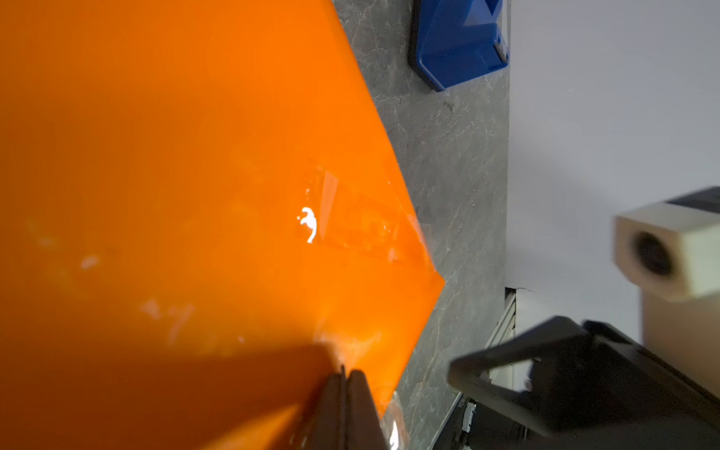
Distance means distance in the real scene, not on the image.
Going straight from the spot at pixel x=610, y=358 to the spot at pixel x=446, y=184 covers 209 mm.
In this image, the spot at pixel x=446, y=184 is behind the spot at pixel x=295, y=363 by roughly 269 mm.
The camera is separated from the spot at pixel x=610, y=358 by 176 mm.
The spot at pixel x=543, y=238 has a depth from the camera of 605 mm.
Looking through the camera, the spot at pixel x=458, y=9 is about 244 mm away.
From where the picture was taken, the spot at pixel x=549, y=60 is about 523 mm away.
The straight-line distance between the spot at pixel x=549, y=60 and the spot at pixel x=519, y=232 is 281 mm.
The camera sees the spot at pixel x=519, y=232 at a depth of 613 mm.
